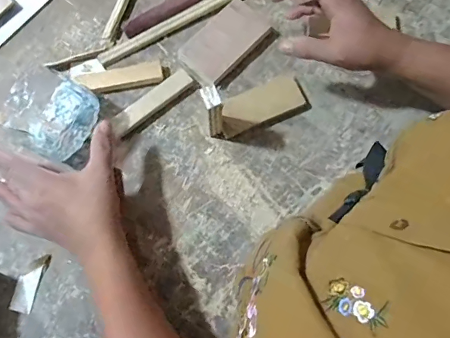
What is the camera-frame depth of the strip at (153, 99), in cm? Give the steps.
Edge pixels: (114, 134), (191, 76)
True span parallel to the image plane ≈ 11.4 cm
Apparent span = √((191 − 114)² + (134 − 76)²) = 96 px
Focal length ≈ 410 px
Distance from the camera = focal length × true span / apparent span = 410 × 11.4 / 96 = 48.7 cm
